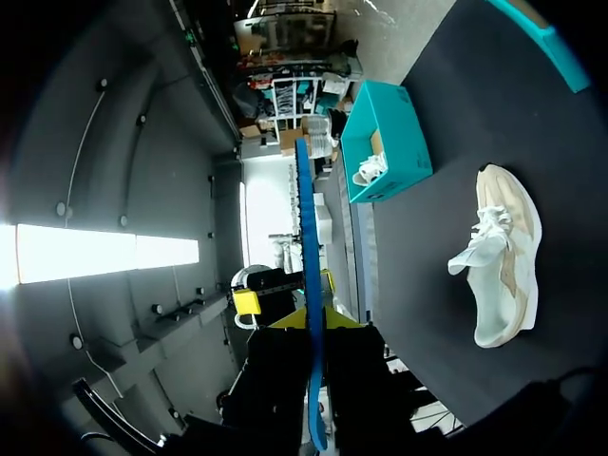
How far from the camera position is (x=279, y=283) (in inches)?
11.22

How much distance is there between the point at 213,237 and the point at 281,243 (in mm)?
3519

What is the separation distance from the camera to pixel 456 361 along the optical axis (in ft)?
1.092

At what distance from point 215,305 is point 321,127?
3.832m

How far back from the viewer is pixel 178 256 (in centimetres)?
181.5

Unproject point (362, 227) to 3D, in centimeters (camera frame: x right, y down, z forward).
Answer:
(25.5, -3.7, 110.7)

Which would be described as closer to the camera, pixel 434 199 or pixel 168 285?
pixel 434 199

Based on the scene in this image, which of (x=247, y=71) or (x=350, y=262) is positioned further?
(x=247, y=71)

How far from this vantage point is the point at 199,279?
3716 millimetres

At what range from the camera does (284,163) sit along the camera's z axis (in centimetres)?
476.9

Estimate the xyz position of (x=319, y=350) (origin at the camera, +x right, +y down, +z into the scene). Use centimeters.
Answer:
(0.1, 4.7, 7.2)

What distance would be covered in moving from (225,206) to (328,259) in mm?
3379

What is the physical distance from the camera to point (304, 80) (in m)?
2.597

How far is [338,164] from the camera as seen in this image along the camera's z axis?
5.065 ft

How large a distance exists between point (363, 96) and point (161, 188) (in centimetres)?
350.0

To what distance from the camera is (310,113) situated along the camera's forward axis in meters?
3.598

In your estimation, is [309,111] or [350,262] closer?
[350,262]

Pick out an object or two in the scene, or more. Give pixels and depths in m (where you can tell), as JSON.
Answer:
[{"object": "teal shoebox", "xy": [394, 142], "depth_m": 0.422}, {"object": "insole", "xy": [306, 237]}, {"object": "white shoe", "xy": [503, 256]}, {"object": "dark table", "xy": [423, 285], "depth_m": 0.526}]
